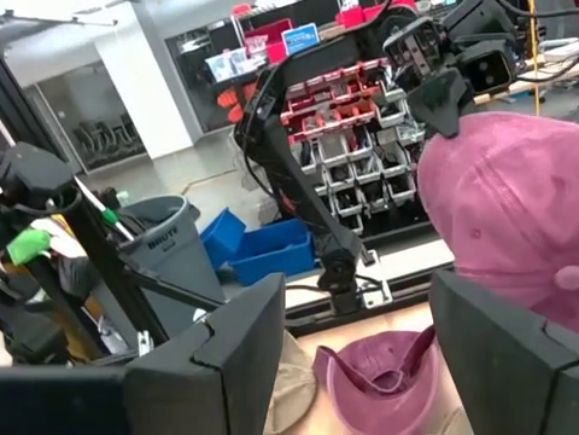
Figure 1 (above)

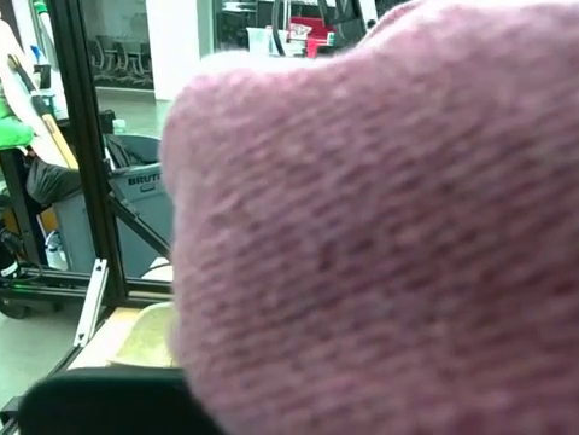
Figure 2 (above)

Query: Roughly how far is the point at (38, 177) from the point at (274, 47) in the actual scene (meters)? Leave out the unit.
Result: 1.70
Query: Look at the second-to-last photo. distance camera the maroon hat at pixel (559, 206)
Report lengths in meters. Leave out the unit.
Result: 0.24
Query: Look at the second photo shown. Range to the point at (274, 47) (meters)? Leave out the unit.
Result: 2.62
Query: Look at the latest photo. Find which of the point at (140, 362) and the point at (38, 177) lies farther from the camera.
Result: point at (38, 177)
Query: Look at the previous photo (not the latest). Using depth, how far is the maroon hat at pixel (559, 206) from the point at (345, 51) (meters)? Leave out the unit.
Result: 0.36
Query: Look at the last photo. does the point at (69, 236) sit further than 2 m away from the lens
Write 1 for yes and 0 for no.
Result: 0
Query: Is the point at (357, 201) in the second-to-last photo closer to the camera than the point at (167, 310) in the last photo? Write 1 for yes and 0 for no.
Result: 0
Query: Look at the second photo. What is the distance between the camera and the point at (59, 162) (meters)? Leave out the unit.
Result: 1.61
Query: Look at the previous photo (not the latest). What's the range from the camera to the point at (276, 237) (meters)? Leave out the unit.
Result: 2.67
